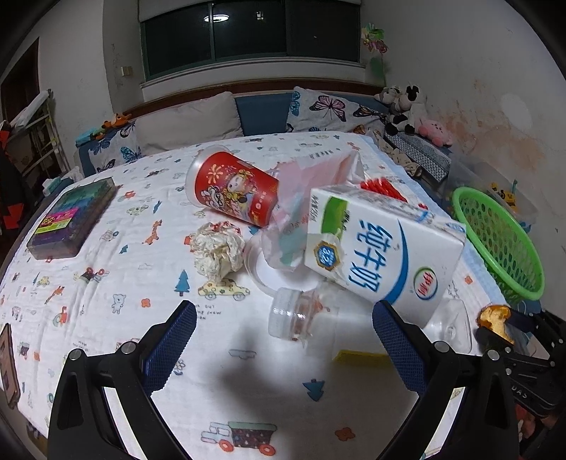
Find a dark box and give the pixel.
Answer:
(71,219)

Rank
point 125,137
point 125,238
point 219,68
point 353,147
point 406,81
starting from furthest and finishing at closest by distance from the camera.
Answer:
point 219,68 → point 406,81 → point 125,137 → point 353,147 → point 125,238

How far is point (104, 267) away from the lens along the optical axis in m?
0.23

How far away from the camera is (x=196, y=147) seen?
513 millimetres

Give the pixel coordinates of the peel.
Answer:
[495, 317]

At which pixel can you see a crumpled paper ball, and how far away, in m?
(218, 249), 0.186 m

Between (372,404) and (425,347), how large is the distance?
0.10m

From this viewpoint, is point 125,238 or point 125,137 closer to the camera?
point 125,238

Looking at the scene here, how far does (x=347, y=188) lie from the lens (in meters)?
0.15

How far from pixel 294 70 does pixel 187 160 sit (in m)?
1.67

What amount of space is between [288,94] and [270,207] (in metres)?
1.16

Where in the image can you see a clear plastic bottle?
(304, 317)

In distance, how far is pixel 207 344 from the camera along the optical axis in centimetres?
16.4

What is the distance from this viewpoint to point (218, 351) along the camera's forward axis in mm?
160

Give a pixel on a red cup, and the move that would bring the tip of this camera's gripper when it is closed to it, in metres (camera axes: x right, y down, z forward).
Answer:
(234, 188), offset (-0.054, -0.093, 0.103)

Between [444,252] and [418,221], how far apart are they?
2.3cm

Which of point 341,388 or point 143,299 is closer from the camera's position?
point 341,388

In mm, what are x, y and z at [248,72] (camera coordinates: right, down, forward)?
(-290, -1422, 1425)

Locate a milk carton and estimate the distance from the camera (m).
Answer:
[382, 248], 0.120 m

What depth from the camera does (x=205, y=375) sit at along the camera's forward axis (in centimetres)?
14.3

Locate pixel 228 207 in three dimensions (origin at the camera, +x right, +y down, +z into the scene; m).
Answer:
(-0.063, -0.039, 0.248)

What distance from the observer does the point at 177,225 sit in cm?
27.8

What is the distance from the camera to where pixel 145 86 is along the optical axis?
1300 millimetres
